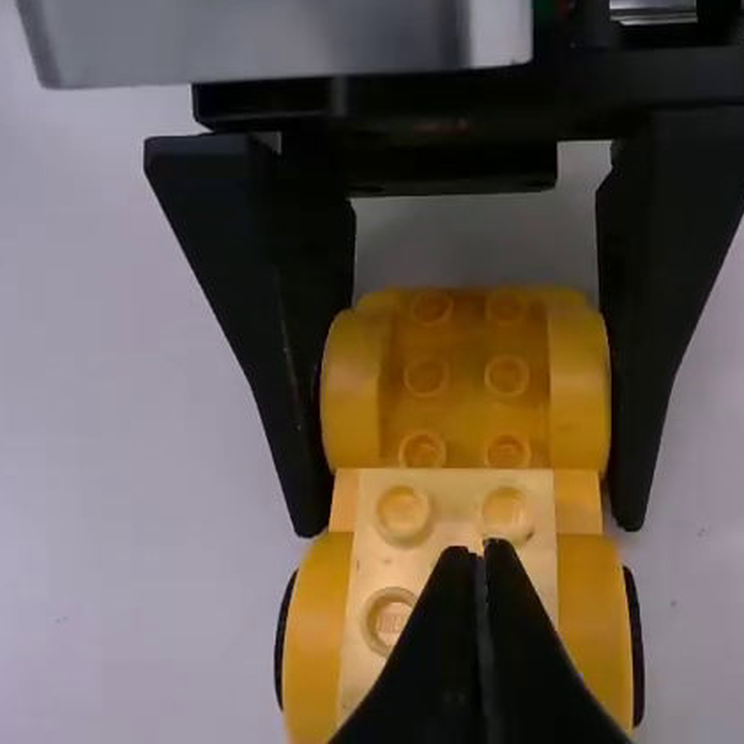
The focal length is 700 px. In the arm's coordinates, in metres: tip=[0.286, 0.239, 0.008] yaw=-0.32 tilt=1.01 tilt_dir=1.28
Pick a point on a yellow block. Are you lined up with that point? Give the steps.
Yellow block: pixel (456, 380)
Going straight down, the gripper lands at: (489, 636)
Error right in the picture ≈ -0.004 m
Error up in the picture ≈ 0.038 m
Picture right, in the arm's axes = (cos(yaw), sin(yaw)) = (cos(-0.32), sin(-0.32)) = (0.949, -0.315)
Picture up, in the arm's axes = (-sin(yaw), cos(yaw)) = (0.315, 0.949)
Move = error right × picture right + error up × picture up = -0.004 × (0.949, -0.315) + 0.038 × (0.315, 0.949) = (0.008, 0.037) m
New position = tip + move = (0.286, 0.239) + (0.008, 0.037) = (0.294, 0.276) m
Distance to move = √(0.008² + 0.037²) = 0.038 m
Lined up (within 0.02 m)? 0.038 ≥ 0.02, so no
